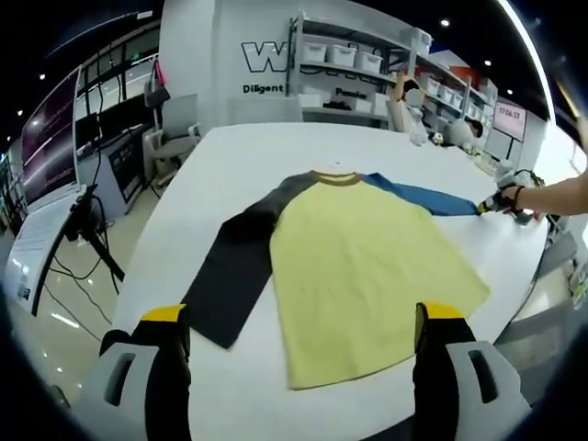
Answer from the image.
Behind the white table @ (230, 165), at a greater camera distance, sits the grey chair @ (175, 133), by 1173 mm.
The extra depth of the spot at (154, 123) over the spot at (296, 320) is 1448 mm.
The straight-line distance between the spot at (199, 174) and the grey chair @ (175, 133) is 1833 mm.
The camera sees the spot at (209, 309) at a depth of 206 mm.
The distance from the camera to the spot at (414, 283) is 246 mm.
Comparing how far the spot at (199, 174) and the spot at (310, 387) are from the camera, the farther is the spot at (199, 174).
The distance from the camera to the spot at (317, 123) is 1010 mm.
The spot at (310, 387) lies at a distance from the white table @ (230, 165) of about 539 mm.
